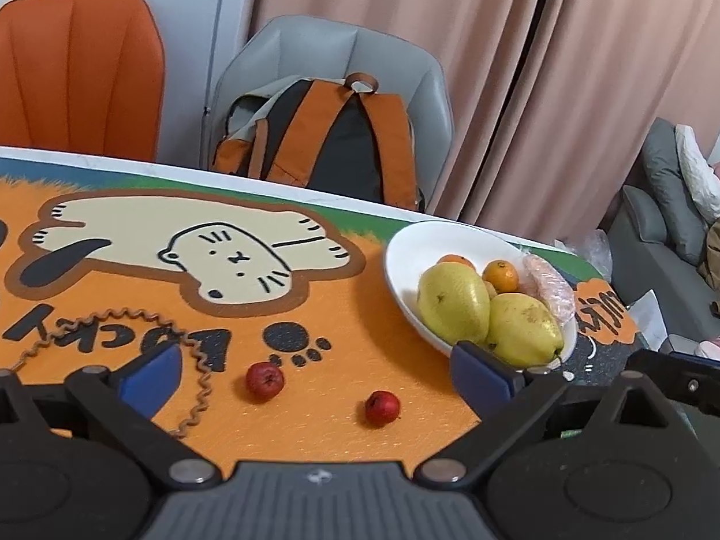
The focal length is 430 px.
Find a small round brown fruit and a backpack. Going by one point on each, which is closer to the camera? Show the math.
Small round brown fruit: pixel (262, 378), depth ≈ 27.4 cm
Backpack: pixel (323, 135), depth ≈ 73.0 cm
Depths: 27.4 < 73.0
Closer: small round brown fruit
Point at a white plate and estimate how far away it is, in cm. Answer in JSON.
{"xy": [420, 245], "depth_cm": 43.0}
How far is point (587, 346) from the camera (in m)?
0.402
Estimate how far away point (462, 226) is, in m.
0.461
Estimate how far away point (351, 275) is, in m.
0.416
